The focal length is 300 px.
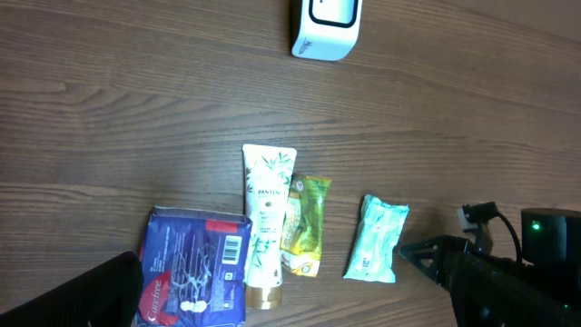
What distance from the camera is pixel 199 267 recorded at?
1.097 feet

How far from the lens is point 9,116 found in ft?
1.112

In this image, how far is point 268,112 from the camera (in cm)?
43.5

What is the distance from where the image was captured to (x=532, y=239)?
33.3 centimetres

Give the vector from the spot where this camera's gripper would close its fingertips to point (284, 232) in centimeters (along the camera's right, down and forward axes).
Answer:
(-0.9, 5.7, 29.8)

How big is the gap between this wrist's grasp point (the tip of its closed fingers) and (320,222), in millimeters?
299

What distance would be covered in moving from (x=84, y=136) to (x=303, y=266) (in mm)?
317

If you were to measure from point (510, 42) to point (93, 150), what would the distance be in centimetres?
77.6

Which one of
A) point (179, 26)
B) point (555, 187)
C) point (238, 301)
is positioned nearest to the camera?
point (238, 301)

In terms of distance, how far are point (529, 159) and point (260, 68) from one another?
0.570 m

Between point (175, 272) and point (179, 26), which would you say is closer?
point (175, 272)

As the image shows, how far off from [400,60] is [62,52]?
501 mm

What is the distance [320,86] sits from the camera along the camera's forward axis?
0.463 m

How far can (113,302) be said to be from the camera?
8.2 centimetres

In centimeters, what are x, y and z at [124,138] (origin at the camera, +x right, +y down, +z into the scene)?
(-21.4, -3.4, 37.4)

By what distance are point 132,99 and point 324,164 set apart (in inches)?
11.08

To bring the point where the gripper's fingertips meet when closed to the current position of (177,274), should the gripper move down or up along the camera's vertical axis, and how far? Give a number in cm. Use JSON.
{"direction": "down", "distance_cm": 8.9}

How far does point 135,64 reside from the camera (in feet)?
1.262

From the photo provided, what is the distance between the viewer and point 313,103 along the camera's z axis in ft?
1.502

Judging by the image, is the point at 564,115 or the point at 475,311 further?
the point at 564,115

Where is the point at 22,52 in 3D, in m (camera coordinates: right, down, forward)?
(-0.321, -0.134, 0.348)

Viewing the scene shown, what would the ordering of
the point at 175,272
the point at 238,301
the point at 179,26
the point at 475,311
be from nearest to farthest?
1. the point at 475,311
2. the point at 175,272
3. the point at 238,301
4. the point at 179,26

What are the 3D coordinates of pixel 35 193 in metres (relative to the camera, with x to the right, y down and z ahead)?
(-0.300, 0.033, 0.341)

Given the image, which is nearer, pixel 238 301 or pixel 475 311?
pixel 475 311

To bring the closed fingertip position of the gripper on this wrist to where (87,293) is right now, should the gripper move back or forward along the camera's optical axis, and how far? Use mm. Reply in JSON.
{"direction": "back", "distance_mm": 24}

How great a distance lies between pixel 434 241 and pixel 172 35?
0.463 m

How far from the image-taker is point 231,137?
415 millimetres
